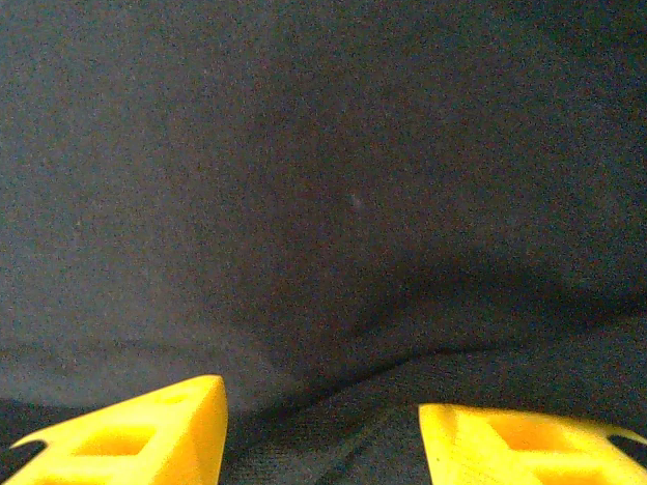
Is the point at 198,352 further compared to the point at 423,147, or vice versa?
the point at 198,352

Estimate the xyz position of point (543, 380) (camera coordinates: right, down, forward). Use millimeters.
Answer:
(40, 25, 73)

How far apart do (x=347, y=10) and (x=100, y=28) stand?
64mm

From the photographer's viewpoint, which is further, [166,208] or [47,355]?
[47,355]

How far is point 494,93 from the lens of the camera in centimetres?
7.7

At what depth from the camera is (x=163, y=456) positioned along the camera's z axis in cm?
6.0

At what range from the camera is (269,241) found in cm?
9.9

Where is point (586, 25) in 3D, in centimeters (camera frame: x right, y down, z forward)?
(4.5, -3.7, 7.0)

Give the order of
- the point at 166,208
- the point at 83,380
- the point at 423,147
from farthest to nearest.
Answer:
the point at 83,380 → the point at 166,208 → the point at 423,147

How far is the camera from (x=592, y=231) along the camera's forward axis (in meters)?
0.08

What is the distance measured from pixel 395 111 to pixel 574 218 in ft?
0.13

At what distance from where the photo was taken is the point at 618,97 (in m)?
0.07

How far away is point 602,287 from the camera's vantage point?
0.260 feet

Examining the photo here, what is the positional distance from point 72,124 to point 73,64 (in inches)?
0.61

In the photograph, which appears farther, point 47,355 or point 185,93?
point 47,355

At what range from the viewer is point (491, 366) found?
0.08 m

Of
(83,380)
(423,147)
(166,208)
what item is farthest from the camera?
(83,380)

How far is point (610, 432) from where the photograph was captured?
65mm

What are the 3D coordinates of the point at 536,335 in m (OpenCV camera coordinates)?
(0.044, 0.019, 0.085)

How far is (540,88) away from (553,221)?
25 millimetres

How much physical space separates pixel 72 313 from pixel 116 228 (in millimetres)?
37

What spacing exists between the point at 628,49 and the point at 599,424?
0.206ft

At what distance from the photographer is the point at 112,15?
98 millimetres
